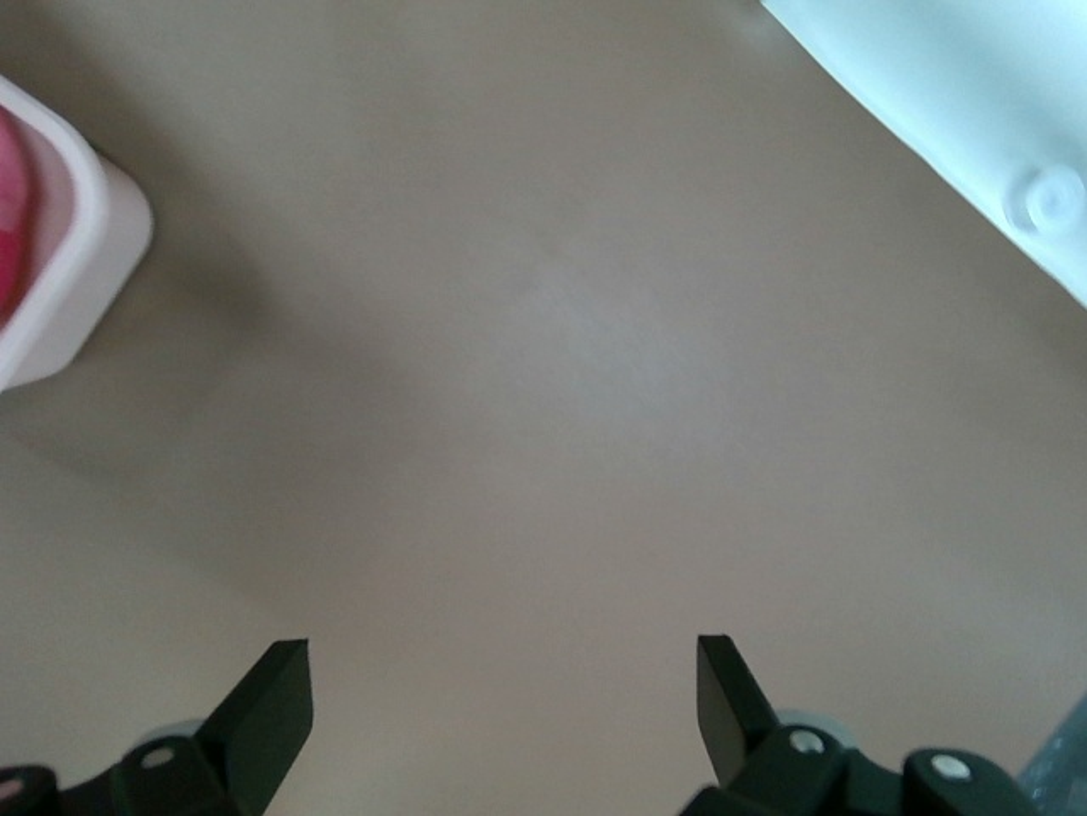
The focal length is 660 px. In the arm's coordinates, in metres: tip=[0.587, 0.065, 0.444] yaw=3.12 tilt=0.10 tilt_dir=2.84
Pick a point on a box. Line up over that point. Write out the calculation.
Box: pixel (77, 254)
Going straight down, the gripper lands at: (484, 406)
Offset right in the picture ≈ -0.255 m
Offset up in the picture ≈ 0.124 m
Picture right, in the arm's axes = (cos(yaw), sin(yaw)) = (cos(3.12), sin(3.12)) = (-1.000, 0.022)
Picture up, in the arm's axes = (-sin(yaw), cos(yaw)) = (-0.022, -1.000)
Move = offset right × picture right + offset up × picture up = -0.255 × (-1.000, 0.022) + 0.124 × (-0.022, -1.000) = (0.252, -0.130) m
Target = tip + move = (0.587, 0.065) + (0.252, -0.130) = (0.839, -0.065) m
Distance to move = √(0.252² + (-0.130)²) = 0.284 m
Lined up before moving (within 0.02 m)? 0.284 ≥ 0.02, so no
